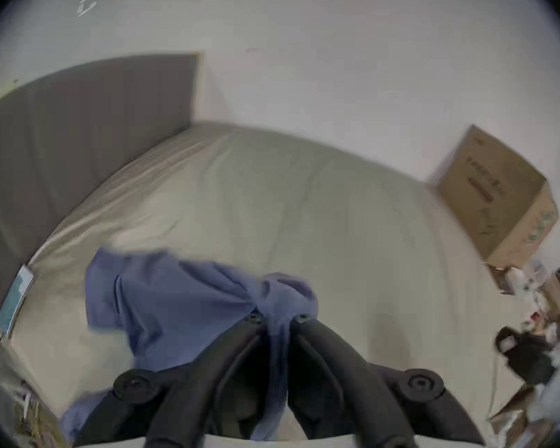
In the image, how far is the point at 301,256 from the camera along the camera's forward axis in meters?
0.388

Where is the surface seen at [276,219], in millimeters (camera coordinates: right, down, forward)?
(-9, -10, 453)

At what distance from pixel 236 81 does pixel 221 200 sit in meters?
0.717

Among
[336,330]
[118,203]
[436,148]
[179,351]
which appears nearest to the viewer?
[179,351]

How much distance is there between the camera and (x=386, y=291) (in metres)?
0.365

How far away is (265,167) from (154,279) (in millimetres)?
491

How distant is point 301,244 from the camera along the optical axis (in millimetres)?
413

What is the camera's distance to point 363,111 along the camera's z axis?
2.621 feet

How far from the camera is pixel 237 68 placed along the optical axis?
73.4cm

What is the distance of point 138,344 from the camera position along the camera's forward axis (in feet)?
0.621

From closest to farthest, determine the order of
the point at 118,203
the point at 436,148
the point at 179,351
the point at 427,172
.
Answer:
the point at 179,351
the point at 118,203
the point at 436,148
the point at 427,172

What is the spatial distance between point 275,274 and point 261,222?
0.438 feet

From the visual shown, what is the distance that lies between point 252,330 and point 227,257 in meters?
0.279

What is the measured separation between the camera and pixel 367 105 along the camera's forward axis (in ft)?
2.534

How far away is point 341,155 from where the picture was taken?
915 millimetres

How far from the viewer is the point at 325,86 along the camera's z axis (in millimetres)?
752

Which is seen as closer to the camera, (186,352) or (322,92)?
(186,352)

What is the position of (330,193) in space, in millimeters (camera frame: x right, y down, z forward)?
(159, -97, 600)

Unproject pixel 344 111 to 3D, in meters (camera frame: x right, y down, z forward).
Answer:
(0.313, -0.544, 0.819)

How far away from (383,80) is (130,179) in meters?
1.087

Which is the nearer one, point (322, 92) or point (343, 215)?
point (343, 215)

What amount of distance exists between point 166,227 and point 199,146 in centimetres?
43.6

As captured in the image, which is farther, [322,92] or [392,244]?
[322,92]
